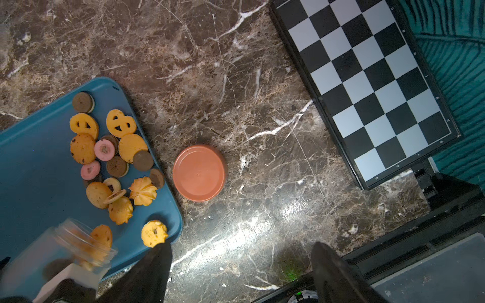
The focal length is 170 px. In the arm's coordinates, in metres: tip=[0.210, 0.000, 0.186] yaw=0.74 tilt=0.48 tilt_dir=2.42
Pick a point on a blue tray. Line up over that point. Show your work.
Blue tray: at (43, 190)
Spot straight below the gripper: (247, 190)
Offset right in the image: about -0.337 m
Offset up in the image: about -0.003 m
Image right, in the arm's axes = (cos(yaw), sin(yaw)) = (cos(0.74), sin(0.74)) = (0.738, 0.674)
Image up, in the arm's axes = (-sin(yaw), cos(yaw)) = (-0.674, 0.738)
Move = offset right * image right + offset up * image up = -0.337 * (0.738, 0.674) + (-0.003) * (-0.674, 0.738) = (-0.247, -0.229) m
New position = tip + move = (0.210, 0.000) + (-0.247, -0.229) = (-0.037, -0.229) m
Length of the move = sqrt((-0.247)^2 + (-0.229)^2) = 0.337 m
Lined up before the move (within 0.02 m)? 0.337 >= 0.02, so no
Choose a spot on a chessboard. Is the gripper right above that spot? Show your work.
Chessboard: at (354, 51)
Spot straight below the gripper: (247, 190)
Offset right in the image: about 0.147 m
Offset up in the image: about 0.187 m
Image right, in the arm's axes = (cos(yaw), sin(yaw)) = (cos(0.74), sin(0.74)) = (0.738, 0.674)
Image up, in the arm's axes = (-sin(yaw), cos(yaw)) = (-0.674, 0.738)
Move = offset right * image right + offset up * image up = 0.147 * (0.738, 0.674) + 0.187 * (-0.674, 0.738) = (-0.018, 0.237) m
New position = tip + move = (0.210, 0.000) + (-0.018, 0.237) = (0.192, 0.237) m
Length of the move = sqrt((-0.018)^2 + 0.237^2) = 0.238 m
Lined up (within 0.02 m)? 0.238 >= 0.02, so no
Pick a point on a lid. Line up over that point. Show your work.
Lid: at (199, 166)
Spot straight below the gripper: (247, 190)
Offset right in the image: about -0.071 m
Offset up in the image: about 0.036 m
Image right, in the arm's axes = (cos(yaw), sin(yaw)) = (cos(0.74), sin(0.74)) = (0.738, 0.674)
Image up, in the arm's axes = (-sin(yaw), cos(yaw)) = (-0.674, 0.738)
Move = offset right * image right + offset up * image up = -0.071 * (0.738, 0.674) + 0.036 * (-0.674, 0.738) = (-0.077, -0.021) m
New position = tip + move = (0.210, 0.000) + (-0.077, -0.021) = (0.133, -0.021) m
Length of the move = sqrt((-0.077)^2 + (-0.021)^2) = 0.080 m
Lined up before the move (within 0.02 m)? 0.080 >= 0.02, so no
